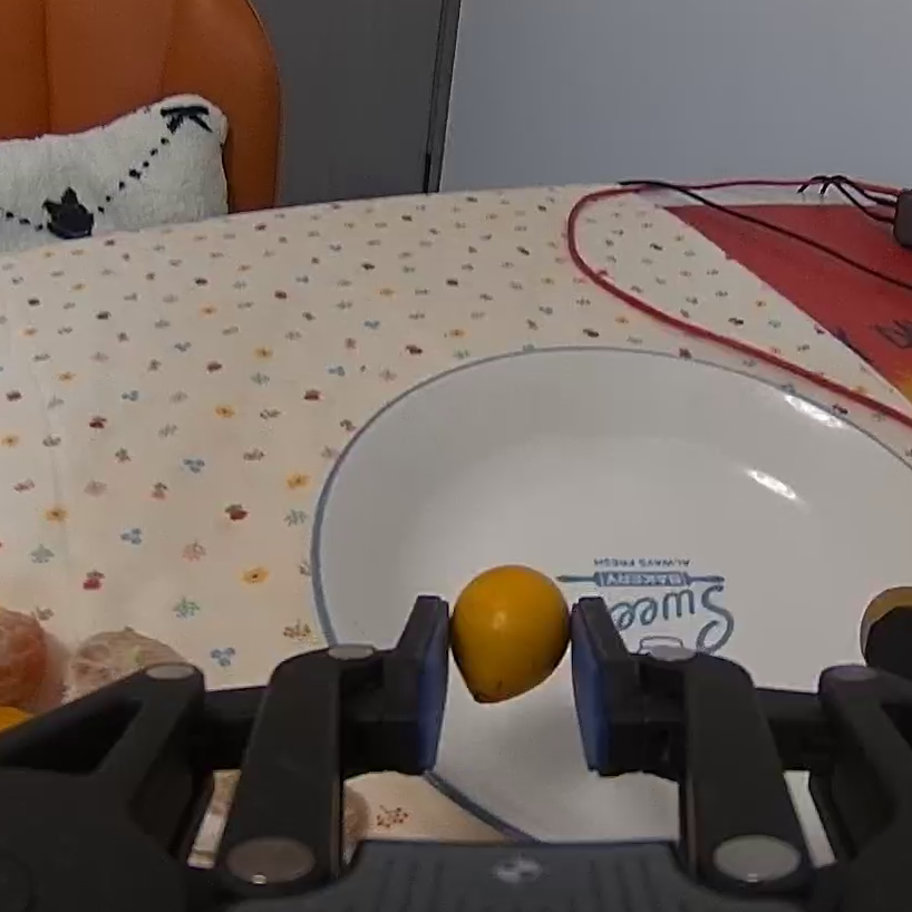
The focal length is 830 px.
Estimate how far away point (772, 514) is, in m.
0.285
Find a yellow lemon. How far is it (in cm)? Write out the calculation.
Position in the image: (510, 619)
Opposite edges: (485, 571), (533, 687)
Apparent size = √((533 - 485)² + (687 - 571)²) = 126 px
Real size ≈ 2.4 cm
Distance from the camera = focal length · real size / apparent size = 830 · 2.4 / 126 = 15.8 cm
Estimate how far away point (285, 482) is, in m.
0.285
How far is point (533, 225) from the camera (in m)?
0.496
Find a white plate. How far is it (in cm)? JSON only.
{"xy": [733, 518], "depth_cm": 28.5}
